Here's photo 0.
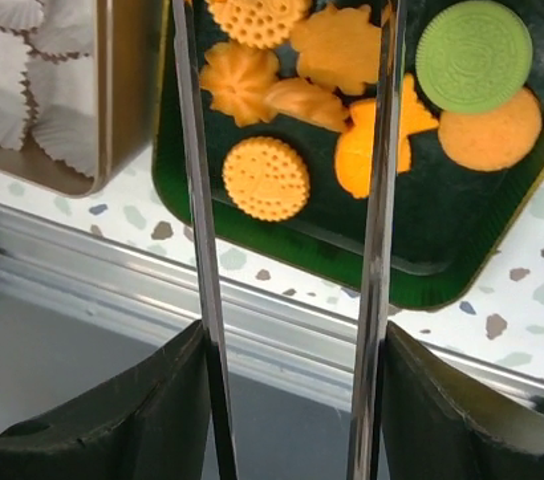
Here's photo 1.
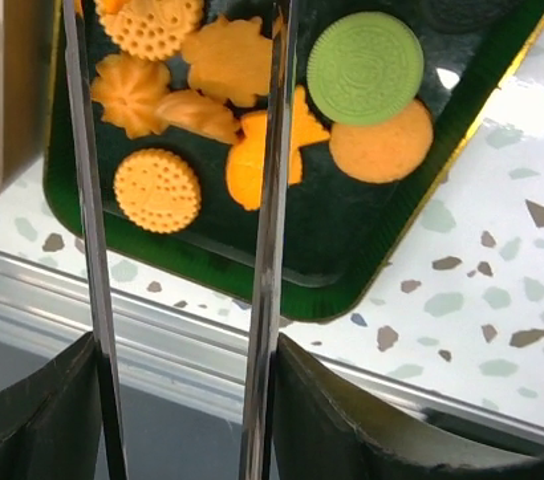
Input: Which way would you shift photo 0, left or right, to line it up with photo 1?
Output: left
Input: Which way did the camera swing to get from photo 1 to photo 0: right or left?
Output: left
